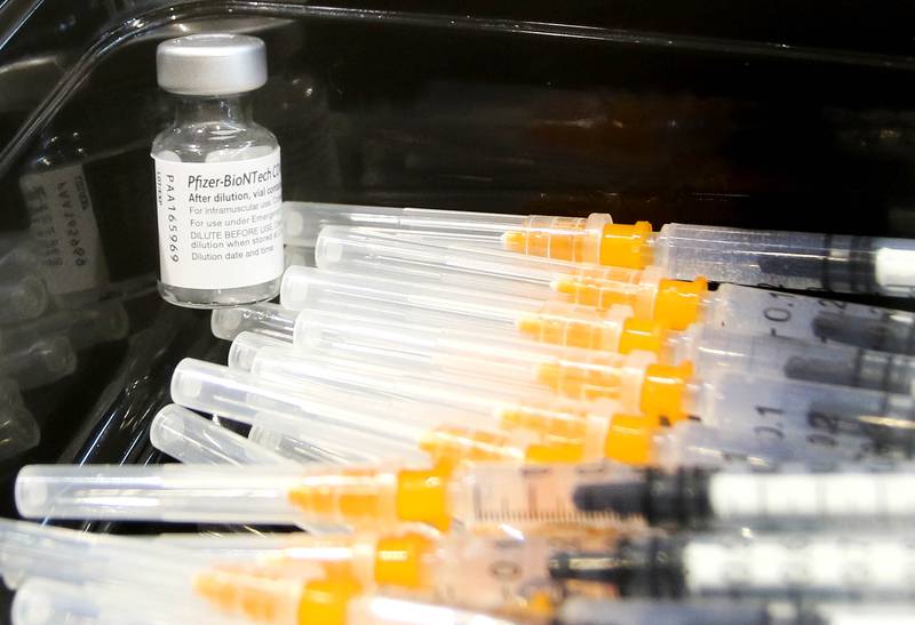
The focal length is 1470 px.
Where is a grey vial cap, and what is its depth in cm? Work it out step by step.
Location: (212, 64)
Endpoints: (157, 66), (265, 62)
Span in pixels = √((265 − 157)² + (66 − 62)²) = 108 px
Real span ≈ 1.4 cm
Depth = focal length × real span ÷ span in pixels = 1470 × 1.4 ÷ 108 = 19.1 cm
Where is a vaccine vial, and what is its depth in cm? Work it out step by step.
Location: (216, 177)
Endpoints: (209, 35), (223, 305)
Span in pixels = √((223 − 209)² + (305 − 35)²) = 270 px
Real span ≈ 3.6 cm
Depth = focal length × real span ÷ span in pixels = 1470 × 3.6 ÷ 270 = 19.6 cm
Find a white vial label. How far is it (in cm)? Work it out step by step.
Location: (220, 222)
Endpoints: (205, 288), (235, 161)
Span in pixels = √((235 − 205)² + (288 − 161)²) = 130 px
Real span ≈ 1.8 cm
Depth = focal length × real span ÷ span in pixels = 1470 × 1.8 ÷ 130 = 20.4 cm
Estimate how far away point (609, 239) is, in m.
0.204
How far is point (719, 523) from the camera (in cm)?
15.8
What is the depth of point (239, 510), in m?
0.169
